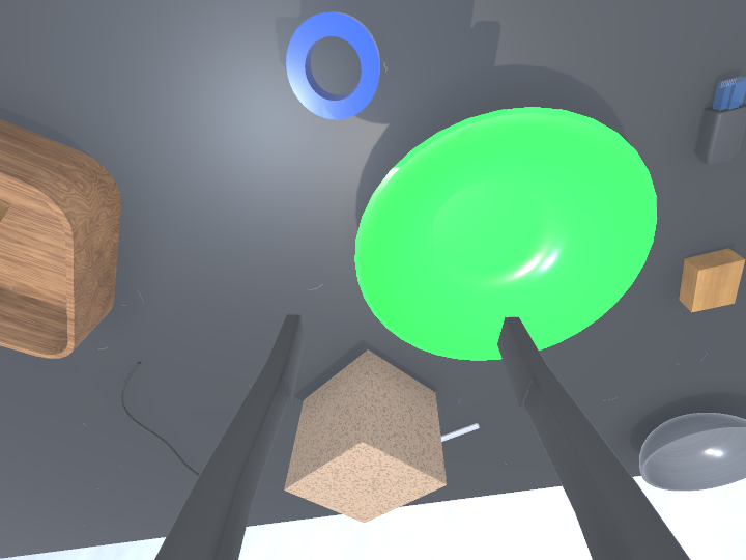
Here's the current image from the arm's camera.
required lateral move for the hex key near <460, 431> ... right
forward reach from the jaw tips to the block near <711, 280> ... 136 millimetres
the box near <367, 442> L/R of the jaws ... left
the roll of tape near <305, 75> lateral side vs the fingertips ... left
